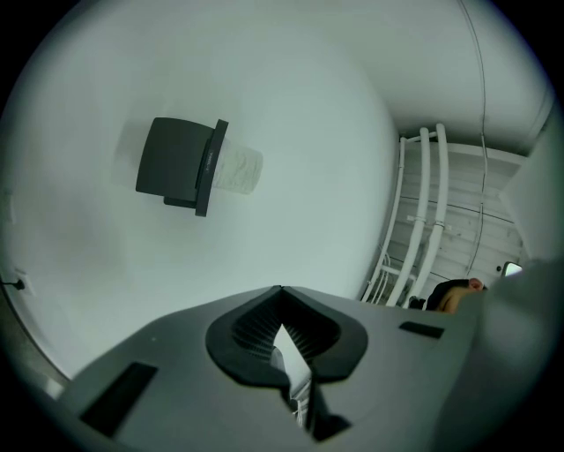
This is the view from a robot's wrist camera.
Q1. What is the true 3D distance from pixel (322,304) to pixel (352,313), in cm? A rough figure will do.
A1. 2 cm

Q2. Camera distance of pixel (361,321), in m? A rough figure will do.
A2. 0.05 m

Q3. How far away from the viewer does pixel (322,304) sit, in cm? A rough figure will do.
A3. 7 cm

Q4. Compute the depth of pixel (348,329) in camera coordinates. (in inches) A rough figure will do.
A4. 2 in

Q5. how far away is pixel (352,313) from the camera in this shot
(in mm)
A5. 60 mm

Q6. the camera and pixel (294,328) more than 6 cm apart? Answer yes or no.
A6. yes

